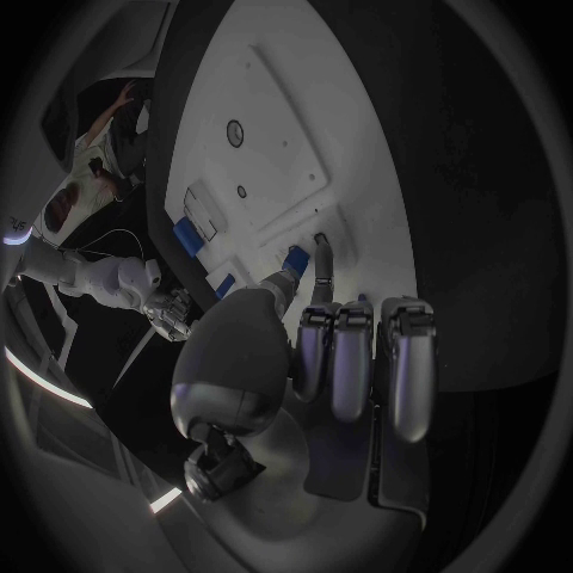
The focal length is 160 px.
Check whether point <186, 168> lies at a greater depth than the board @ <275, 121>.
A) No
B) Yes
B) Yes
